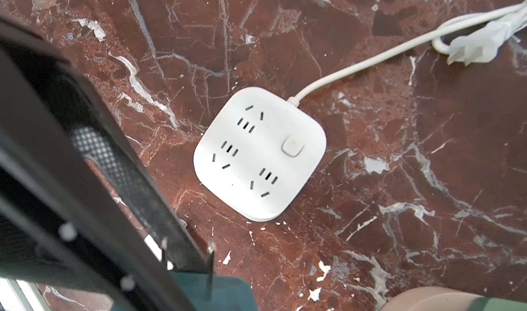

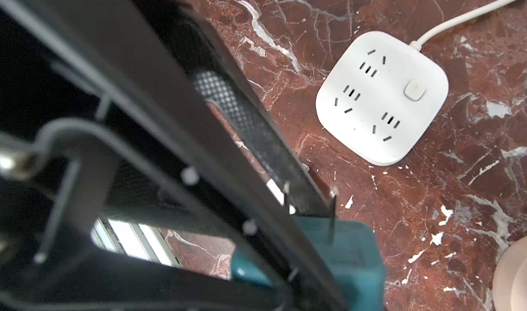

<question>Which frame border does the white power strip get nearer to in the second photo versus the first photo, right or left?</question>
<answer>Right</answer>
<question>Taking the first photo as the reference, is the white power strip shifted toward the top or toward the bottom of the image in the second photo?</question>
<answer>Toward the top</answer>
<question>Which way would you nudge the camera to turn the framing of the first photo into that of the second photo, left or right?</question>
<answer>Left</answer>
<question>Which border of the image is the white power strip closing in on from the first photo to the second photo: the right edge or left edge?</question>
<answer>Right edge</answer>
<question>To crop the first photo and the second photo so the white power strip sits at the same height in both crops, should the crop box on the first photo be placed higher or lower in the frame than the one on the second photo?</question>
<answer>Lower</answer>
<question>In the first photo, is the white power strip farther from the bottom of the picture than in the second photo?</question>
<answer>No</answer>
